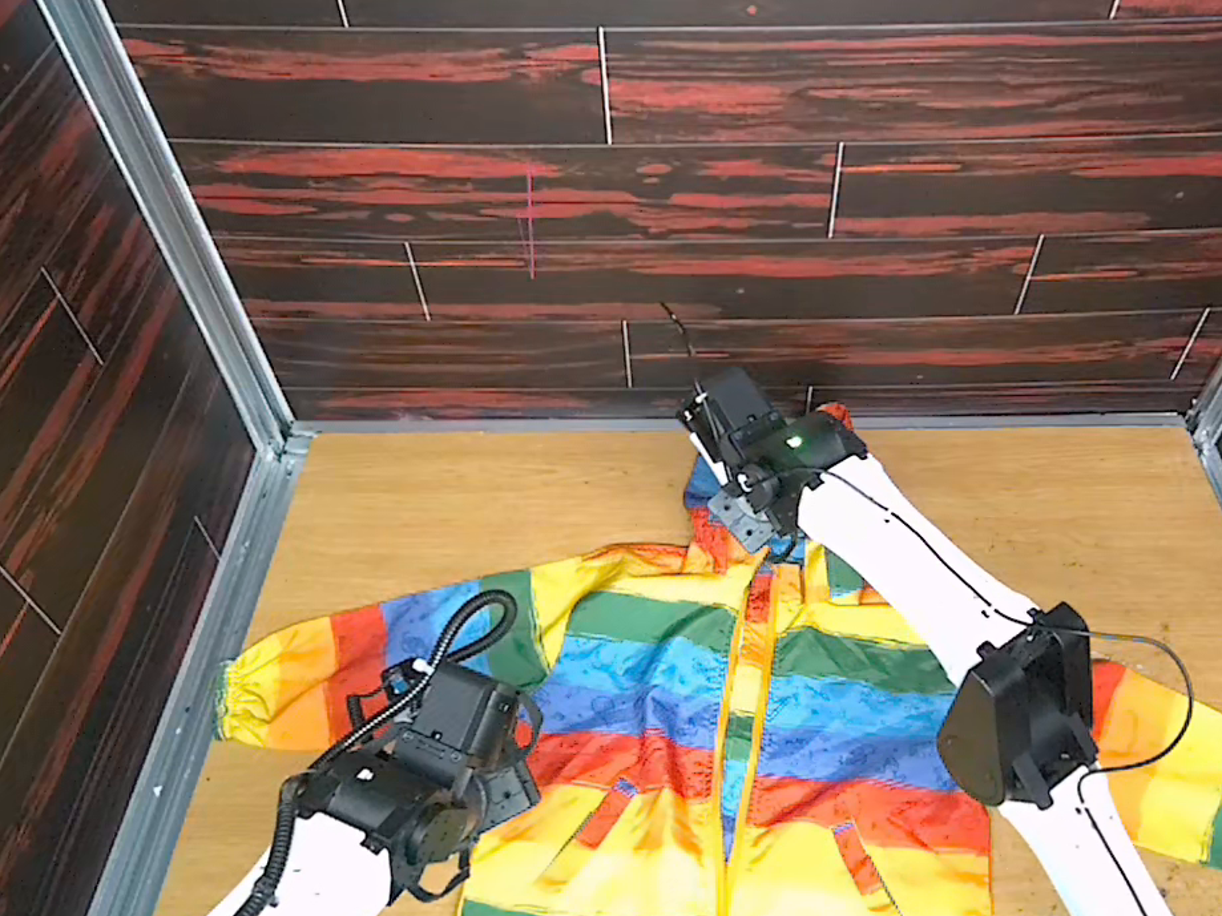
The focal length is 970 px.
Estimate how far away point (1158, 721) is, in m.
0.959
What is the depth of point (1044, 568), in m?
1.085
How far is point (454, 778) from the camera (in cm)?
63.2
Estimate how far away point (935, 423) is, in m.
1.245
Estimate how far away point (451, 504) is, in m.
1.162
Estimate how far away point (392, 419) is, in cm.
126.8
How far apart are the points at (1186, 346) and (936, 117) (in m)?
0.473
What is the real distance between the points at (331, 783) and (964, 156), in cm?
80.2
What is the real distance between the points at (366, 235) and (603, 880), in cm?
69.1
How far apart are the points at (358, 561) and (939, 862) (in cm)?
69.4
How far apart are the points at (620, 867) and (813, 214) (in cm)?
66.5
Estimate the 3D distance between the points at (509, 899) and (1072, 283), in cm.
86.8
